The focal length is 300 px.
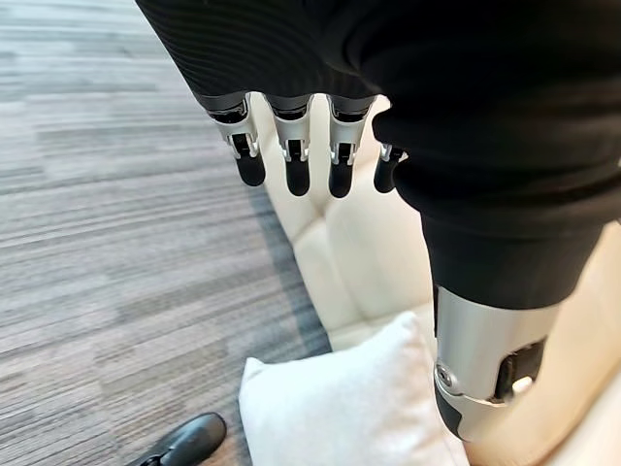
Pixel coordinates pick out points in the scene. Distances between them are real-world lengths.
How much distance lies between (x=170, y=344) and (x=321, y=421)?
337 millimetres

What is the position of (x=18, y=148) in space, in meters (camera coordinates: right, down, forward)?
(-0.566, -0.194, 0.571)

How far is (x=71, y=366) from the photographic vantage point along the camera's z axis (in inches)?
19.19

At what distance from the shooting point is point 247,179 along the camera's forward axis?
6.64 inches

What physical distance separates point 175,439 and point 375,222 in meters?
0.47

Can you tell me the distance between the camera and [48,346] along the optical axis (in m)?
0.48

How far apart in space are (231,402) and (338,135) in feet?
1.80

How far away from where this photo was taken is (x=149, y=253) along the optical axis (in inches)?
23.28

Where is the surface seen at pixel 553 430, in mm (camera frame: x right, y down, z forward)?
(260, 198, 332)

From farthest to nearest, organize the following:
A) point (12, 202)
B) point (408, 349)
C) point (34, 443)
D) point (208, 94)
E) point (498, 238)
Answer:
point (12, 202)
point (34, 443)
point (408, 349)
point (208, 94)
point (498, 238)

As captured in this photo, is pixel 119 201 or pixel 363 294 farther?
pixel 119 201

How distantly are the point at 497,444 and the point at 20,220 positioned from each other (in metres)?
0.79

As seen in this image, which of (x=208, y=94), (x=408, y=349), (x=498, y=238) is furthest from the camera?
(x=408, y=349)

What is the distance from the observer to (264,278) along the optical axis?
66.0 cm

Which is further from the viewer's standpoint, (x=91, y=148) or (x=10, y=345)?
(x=91, y=148)

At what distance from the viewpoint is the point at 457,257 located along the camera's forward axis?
0.06m

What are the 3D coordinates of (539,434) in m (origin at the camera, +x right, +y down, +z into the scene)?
(0.241, 0.199, 0.327)

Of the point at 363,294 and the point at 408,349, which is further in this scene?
the point at 363,294

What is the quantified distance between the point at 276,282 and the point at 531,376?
614 millimetres

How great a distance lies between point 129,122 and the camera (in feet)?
2.23

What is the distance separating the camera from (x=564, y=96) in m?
0.04

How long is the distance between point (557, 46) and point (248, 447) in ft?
1.98

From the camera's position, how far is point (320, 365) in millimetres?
389
